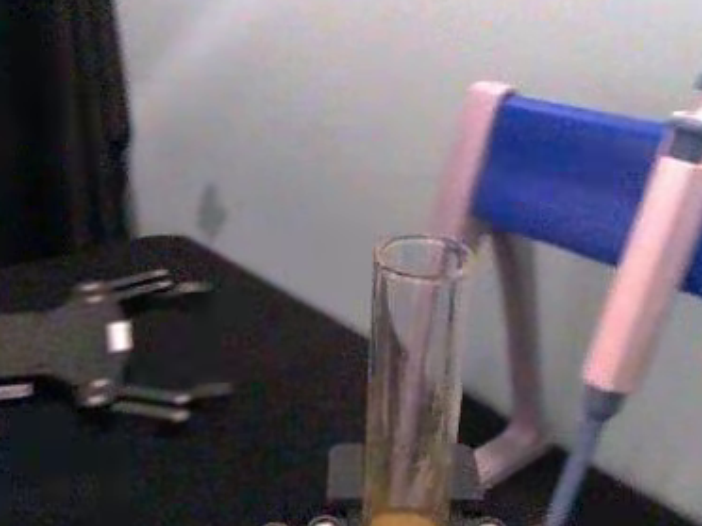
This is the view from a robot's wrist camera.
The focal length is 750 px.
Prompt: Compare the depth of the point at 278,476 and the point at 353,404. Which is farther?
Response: point at 353,404

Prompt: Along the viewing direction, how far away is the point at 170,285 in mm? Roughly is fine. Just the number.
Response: 453

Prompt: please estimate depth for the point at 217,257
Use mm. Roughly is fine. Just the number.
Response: 878

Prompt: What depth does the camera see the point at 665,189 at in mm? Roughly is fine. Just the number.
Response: 292

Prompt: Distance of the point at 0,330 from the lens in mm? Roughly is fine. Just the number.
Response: 398

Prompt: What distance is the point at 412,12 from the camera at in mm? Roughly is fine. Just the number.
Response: 570

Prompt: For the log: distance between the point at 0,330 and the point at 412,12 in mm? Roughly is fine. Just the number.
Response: 371

